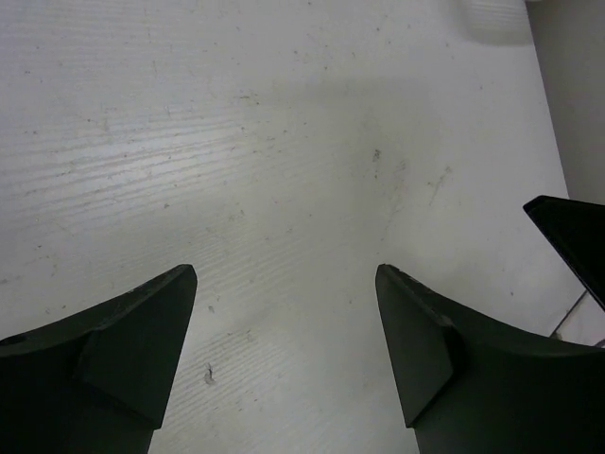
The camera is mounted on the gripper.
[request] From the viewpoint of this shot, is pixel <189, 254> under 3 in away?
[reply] Nope
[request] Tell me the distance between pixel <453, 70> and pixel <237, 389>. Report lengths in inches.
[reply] About 14.0 in
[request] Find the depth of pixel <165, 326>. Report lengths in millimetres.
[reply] About 120 mm
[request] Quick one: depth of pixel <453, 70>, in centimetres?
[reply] About 36.9 cm
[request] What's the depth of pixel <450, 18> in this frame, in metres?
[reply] About 0.374 m
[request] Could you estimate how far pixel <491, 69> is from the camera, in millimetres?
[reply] About 417 mm
